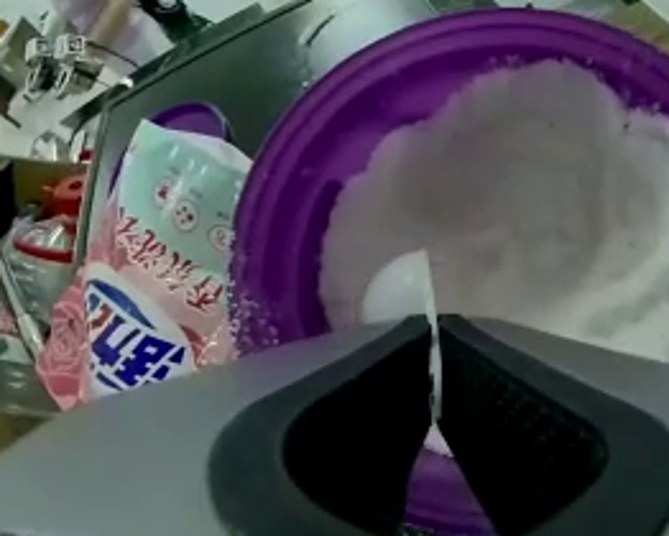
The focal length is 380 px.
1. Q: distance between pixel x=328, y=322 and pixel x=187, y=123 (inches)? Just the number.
13.7
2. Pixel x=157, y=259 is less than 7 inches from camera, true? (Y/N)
N.
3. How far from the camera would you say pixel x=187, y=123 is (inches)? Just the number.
16.6
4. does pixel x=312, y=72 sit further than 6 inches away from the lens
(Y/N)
Y.
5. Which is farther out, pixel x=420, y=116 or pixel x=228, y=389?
pixel x=420, y=116
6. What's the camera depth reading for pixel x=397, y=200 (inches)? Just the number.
6.7
